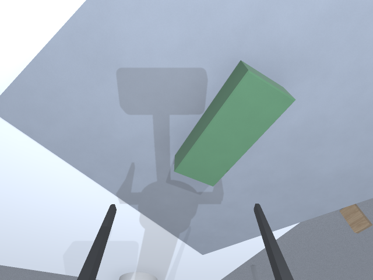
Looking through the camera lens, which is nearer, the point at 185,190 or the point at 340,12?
the point at 340,12

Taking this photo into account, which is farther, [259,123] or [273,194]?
[273,194]

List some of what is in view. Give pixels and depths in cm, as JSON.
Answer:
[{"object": "block", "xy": [231, 124], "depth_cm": 18.7}]

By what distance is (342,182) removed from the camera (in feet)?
0.917

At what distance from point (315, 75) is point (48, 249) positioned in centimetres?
51.0

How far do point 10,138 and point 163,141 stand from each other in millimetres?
176

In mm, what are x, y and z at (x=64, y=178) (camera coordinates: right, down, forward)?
(-163, 51, 274)

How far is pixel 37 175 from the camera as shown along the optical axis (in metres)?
0.270

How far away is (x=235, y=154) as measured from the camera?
0.209 metres

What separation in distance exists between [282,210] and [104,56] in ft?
1.044

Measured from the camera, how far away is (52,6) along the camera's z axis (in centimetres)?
15.9

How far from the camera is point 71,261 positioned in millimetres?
423

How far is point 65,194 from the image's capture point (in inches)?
11.58

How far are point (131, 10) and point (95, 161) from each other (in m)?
0.172

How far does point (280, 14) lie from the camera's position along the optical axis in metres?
0.161

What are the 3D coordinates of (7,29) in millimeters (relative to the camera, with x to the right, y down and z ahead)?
(-148, -91, 168)

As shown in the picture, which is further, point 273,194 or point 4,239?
point 4,239

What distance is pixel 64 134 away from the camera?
0.749 ft
